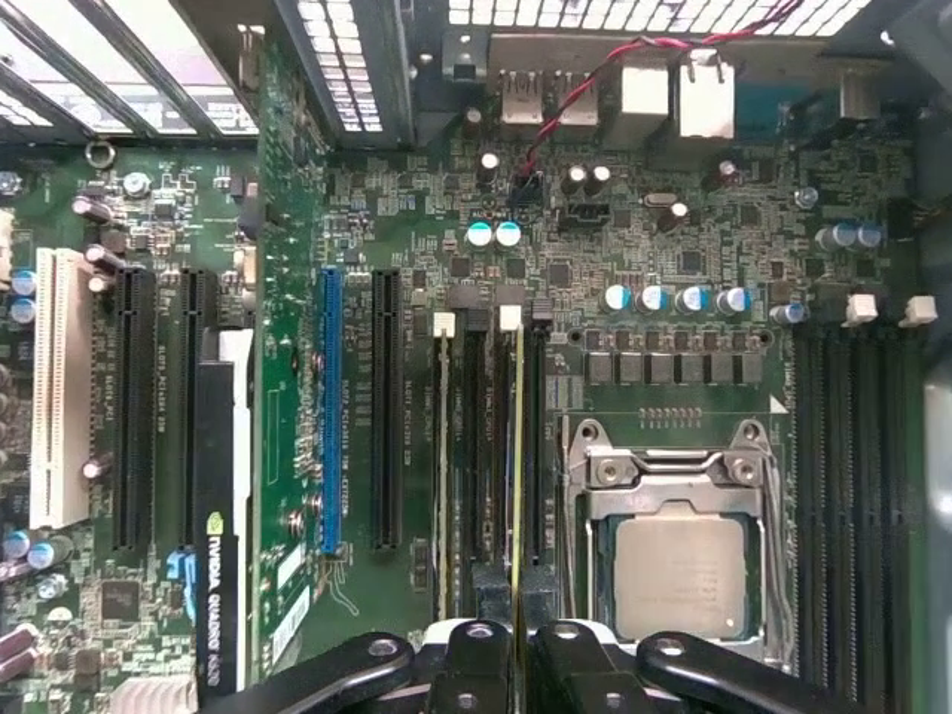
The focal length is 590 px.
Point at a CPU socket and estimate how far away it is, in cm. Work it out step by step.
Pixel: (686, 573)
Edges: (567, 543), (783, 543)
Size in pixels = 783 - 567 = 216 px
Physical size ≈ 7.3 cm
Distance from the camera = focal length * physical size / size in pixels = 590 * 7.3 / 216 = 19.9 cm
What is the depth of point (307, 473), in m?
0.162
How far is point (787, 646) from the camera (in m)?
0.196
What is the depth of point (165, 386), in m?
0.192
